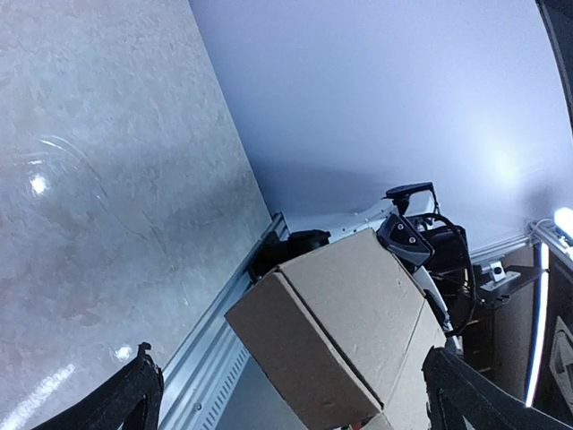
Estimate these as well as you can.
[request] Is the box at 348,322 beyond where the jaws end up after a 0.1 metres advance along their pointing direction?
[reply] No.
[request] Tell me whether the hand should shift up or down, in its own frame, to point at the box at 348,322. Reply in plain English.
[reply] Move down.
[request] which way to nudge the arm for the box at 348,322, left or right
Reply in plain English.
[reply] My answer: right.
